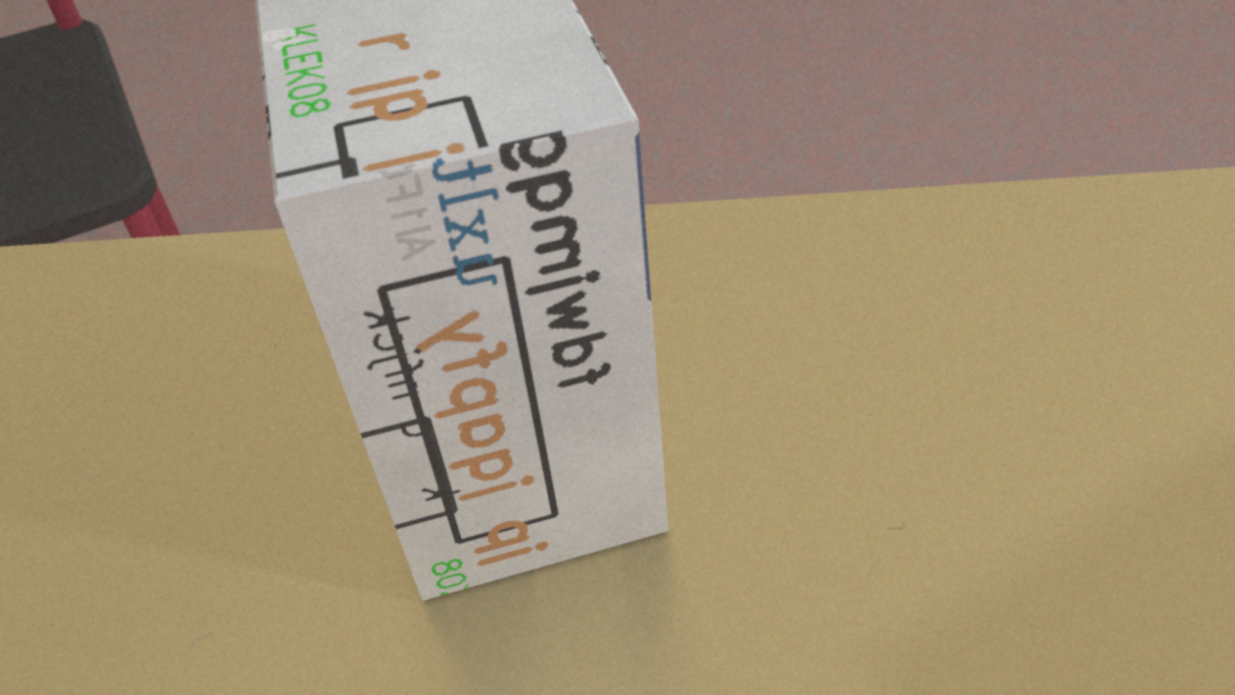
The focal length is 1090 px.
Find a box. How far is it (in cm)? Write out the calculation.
Position in the image: (474, 270)
Edges: (312, 303), (648, 269)
Size in the image = √((648 - 312)² + (303 - 269)²) = 338 px
Real size ≈ 6.4 cm
Distance from the camera = focal length · real size / size in the image = 1090 · 6.4 / 338 = 20.6 cm
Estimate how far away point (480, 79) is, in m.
0.203
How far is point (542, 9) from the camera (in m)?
0.221
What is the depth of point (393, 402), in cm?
22.0
